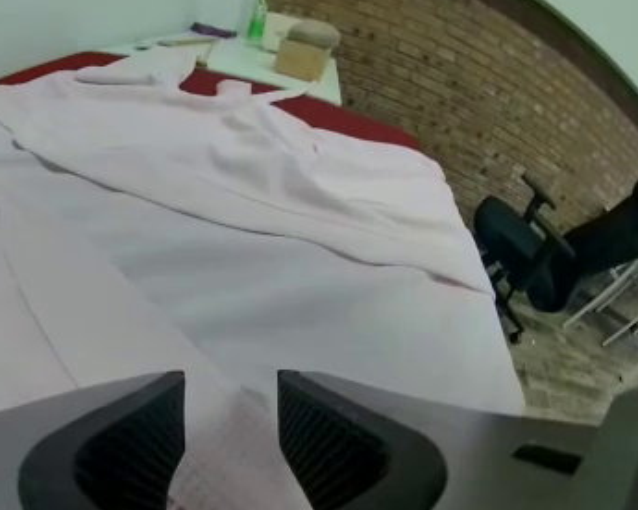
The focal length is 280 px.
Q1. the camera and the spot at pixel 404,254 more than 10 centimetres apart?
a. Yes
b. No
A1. a

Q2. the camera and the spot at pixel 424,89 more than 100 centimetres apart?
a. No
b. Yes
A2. b

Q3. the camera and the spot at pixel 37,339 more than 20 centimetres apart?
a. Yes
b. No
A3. b

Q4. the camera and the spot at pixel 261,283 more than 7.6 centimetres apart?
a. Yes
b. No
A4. a

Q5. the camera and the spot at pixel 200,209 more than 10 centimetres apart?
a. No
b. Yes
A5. b

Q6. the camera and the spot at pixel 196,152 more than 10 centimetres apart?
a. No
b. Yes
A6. b

